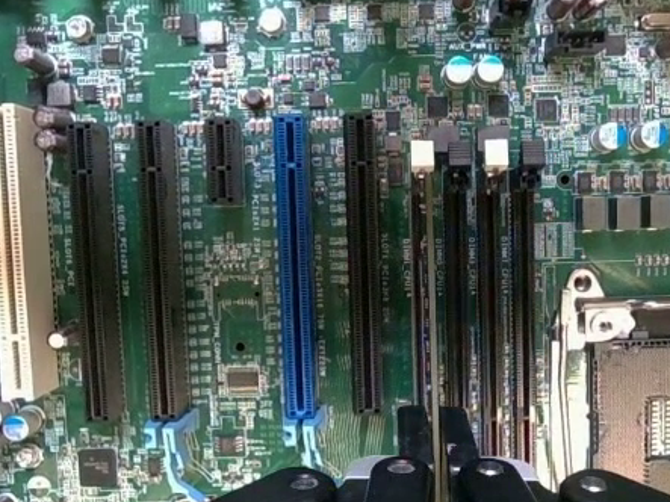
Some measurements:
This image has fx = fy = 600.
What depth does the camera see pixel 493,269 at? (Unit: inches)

~7.0 inches

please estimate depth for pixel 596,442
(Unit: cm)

~18.1 centimeters

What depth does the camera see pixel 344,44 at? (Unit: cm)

~18.3 centimeters

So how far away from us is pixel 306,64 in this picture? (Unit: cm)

~18.3 centimeters

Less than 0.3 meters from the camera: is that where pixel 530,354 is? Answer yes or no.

yes

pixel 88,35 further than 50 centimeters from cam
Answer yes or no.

no

